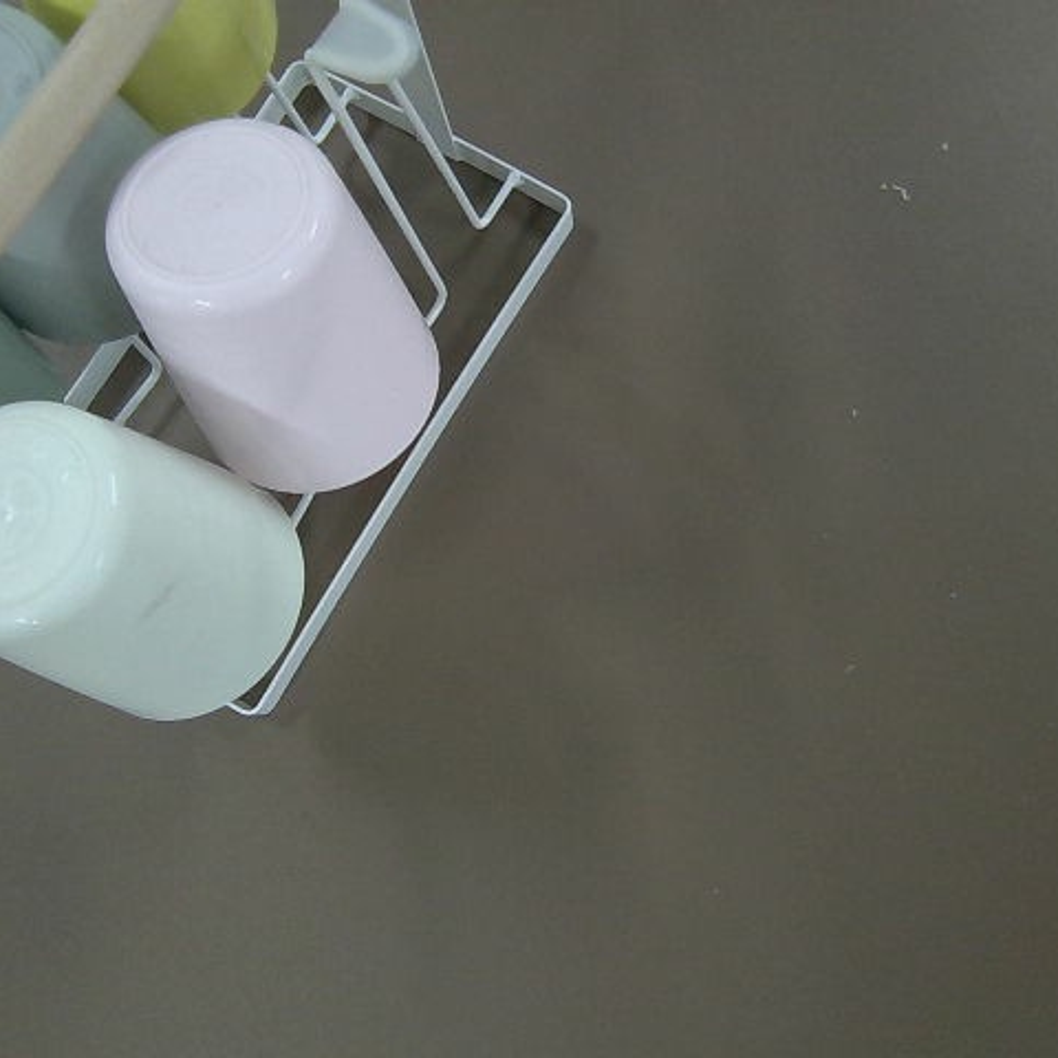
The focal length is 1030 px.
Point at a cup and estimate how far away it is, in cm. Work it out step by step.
Location: (80, 549)
Opposite edges: (51, 680), (153, 438)
Size in the image = sqrt((153 - 51)^2 + (680 - 438)^2) = 263 px
Physical size ≈ 6.3 cm
Depth = focal length * physical size / size in the image = 1030 * 6.3 / 263 = 24.7 cm
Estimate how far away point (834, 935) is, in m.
0.353
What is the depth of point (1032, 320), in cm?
38.8
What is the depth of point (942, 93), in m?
0.408
